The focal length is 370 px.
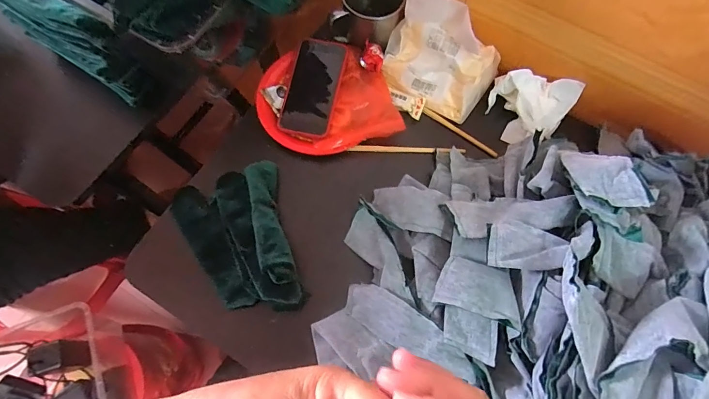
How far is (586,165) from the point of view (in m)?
0.339

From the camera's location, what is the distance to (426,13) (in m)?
0.462

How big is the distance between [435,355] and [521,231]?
0.153m

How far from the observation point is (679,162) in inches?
15.33

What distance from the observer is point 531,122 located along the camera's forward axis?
481 mm

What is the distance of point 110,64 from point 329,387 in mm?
459

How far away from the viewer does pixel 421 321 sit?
385 mm

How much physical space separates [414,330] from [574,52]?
16.82 inches

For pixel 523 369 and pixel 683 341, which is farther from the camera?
pixel 523 369

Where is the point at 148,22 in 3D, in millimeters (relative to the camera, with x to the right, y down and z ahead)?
(-200, -173, 362)

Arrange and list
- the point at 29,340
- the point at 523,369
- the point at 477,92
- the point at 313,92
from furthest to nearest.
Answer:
1. the point at 29,340
2. the point at 313,92
3. the point at 477,92
4. the point at 523,369

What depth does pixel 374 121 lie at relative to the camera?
19.01 inches

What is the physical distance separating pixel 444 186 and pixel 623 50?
0.277 m

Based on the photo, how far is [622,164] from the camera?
13.11 inches

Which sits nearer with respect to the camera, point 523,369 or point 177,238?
point 523,369

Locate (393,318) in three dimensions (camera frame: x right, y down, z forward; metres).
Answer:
(0.042, 0.127, 0.396)

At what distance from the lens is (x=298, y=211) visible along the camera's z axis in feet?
1.582

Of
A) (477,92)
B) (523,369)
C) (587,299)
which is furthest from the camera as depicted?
(477,92)

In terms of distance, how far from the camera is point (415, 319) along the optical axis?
0.386 meters

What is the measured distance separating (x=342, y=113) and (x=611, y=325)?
0.367 m

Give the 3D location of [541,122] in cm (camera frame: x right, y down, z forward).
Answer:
(24.4, -10.1, 48.7)

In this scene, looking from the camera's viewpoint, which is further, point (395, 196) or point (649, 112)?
point (649, 112)

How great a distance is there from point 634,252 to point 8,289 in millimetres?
988
